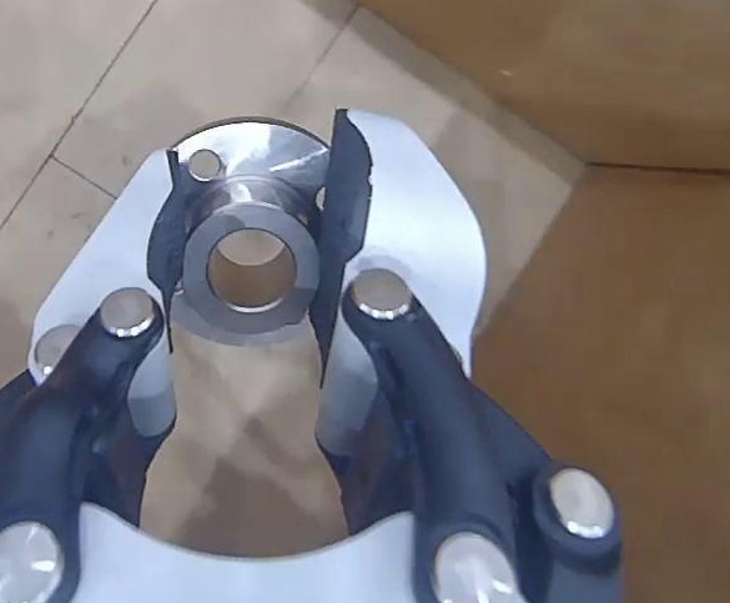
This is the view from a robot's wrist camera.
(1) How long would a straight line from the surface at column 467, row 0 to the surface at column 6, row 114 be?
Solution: 16.2cm
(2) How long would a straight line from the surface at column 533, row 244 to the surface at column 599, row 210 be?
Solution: 3.0cm
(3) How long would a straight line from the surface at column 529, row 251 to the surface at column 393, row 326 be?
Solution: 17.1cm
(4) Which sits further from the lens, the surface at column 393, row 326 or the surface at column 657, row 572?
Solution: The surface at column 657, row 572
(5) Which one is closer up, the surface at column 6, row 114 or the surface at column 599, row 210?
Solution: The surface at column 6, row 114
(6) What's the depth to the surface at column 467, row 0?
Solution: 16.2cm
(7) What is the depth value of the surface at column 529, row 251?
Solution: 24.7cm
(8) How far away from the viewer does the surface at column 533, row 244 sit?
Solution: 24.7cm
